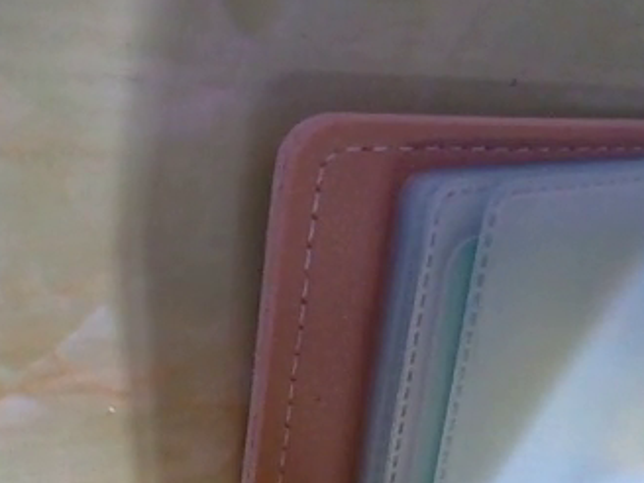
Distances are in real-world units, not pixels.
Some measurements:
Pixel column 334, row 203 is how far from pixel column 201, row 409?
about 26 millimetres
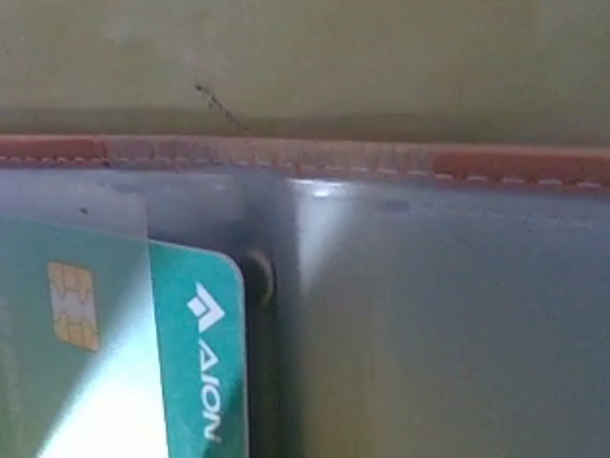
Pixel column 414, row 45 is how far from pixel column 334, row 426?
about 41 millimetres
